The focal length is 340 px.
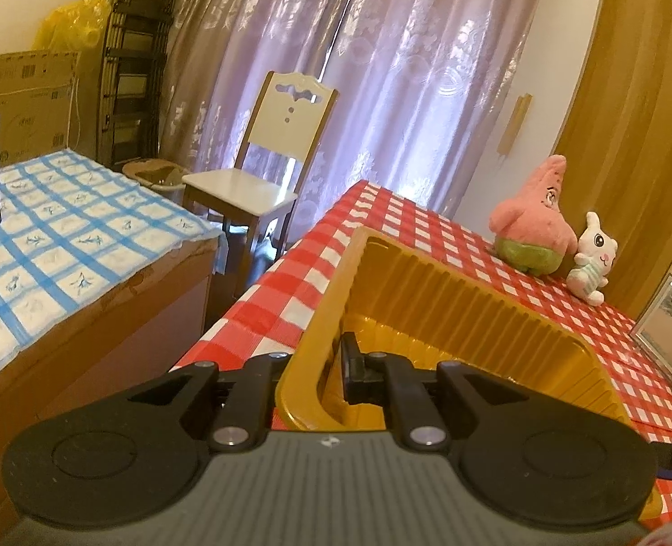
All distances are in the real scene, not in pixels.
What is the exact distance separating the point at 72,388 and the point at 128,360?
18.3 centimetres

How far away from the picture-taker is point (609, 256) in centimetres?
54.7

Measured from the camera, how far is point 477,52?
1.155 m

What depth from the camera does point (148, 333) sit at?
72.1cm

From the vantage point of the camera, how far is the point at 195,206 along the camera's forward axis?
1.296 metres

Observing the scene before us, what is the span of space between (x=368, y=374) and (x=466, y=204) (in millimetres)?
1369

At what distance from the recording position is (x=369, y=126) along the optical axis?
1.428m

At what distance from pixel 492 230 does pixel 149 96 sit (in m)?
1.973

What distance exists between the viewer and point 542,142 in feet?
2.142

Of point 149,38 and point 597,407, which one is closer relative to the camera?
point 597,407

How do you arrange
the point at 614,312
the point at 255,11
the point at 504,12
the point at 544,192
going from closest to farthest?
the point at 544,192
the point at 614,312
the point at 504,12
the point at 255,11

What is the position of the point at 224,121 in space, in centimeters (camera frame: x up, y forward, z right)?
(78.1, 155.3, -57.7)

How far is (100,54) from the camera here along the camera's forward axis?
1.084 meters

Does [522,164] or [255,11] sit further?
[255,11]

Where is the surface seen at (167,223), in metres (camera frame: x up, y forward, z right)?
(0.126, 0.792, -0.438)

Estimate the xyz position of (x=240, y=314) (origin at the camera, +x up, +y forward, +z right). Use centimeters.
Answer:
(-3.0, 23.2, -6.8)

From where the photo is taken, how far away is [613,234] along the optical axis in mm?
597

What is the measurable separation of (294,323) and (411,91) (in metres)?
1.424

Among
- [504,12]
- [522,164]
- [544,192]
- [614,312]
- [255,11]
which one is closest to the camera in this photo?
[544,192]

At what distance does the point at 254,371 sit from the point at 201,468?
1.70 inches

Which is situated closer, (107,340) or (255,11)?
(107,340)

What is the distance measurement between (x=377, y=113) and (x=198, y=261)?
3.396ft

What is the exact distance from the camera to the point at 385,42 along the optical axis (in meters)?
1.247
